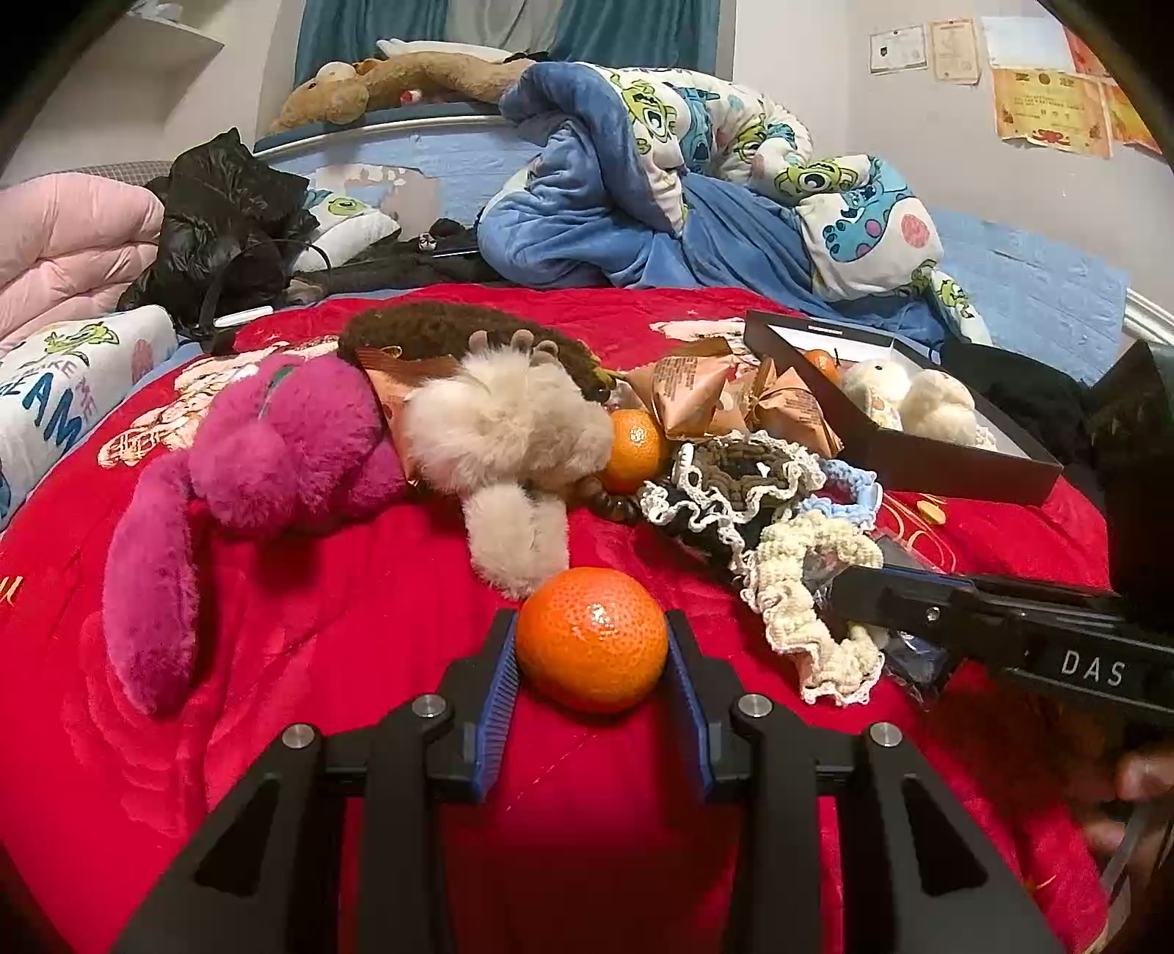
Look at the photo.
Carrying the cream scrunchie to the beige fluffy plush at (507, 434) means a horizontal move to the left in the frame.
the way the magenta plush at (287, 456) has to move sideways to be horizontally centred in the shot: right.
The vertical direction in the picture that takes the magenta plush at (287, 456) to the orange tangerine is down.
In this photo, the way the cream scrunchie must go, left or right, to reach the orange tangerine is left.
